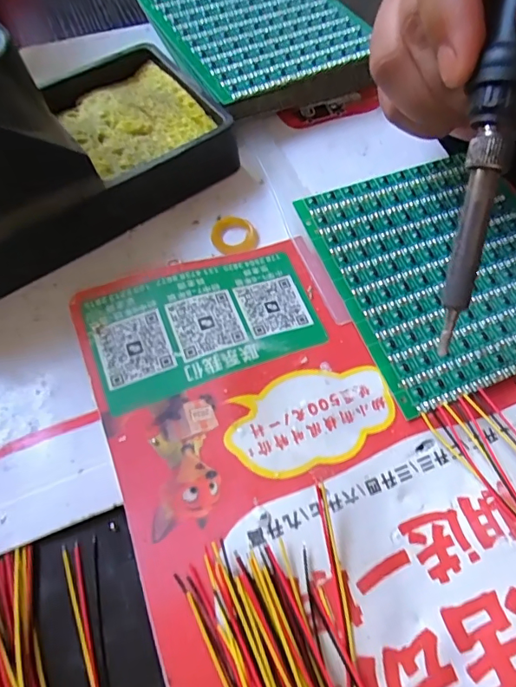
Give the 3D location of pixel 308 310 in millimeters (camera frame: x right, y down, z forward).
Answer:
(20, -13, 185)

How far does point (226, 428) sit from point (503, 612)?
0.323 ft

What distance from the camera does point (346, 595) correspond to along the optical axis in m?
0.139

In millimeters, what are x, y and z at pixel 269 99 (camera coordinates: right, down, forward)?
(6, -116, 227)

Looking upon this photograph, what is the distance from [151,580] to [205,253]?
120mm

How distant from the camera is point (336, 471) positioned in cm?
15.6

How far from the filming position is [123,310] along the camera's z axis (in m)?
0.178

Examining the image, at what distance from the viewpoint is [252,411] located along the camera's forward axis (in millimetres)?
164

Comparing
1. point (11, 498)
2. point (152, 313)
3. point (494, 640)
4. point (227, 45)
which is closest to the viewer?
point (494, 640)

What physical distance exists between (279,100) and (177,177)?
7.1 cm

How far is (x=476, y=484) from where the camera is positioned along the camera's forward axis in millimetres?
155

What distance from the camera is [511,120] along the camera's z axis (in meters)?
0.129

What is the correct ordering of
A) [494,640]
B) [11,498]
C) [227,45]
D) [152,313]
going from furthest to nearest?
[227,45] > [152,313] > [11,498] > [494,640]

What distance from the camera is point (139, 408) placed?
0.166 meters

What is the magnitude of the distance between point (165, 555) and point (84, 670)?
1.41 inches

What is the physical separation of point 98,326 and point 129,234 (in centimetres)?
5.0

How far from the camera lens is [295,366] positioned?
0.172 meters

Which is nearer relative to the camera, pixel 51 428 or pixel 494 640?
pixel 494 640

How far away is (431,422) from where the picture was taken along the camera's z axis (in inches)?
6.41

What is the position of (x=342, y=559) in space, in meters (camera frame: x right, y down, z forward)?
(0.025, 0.064, 0.143)

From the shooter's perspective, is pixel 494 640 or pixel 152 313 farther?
pixel 152 313

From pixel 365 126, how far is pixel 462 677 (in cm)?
22.8

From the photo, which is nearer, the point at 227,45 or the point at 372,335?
the point at 372,335
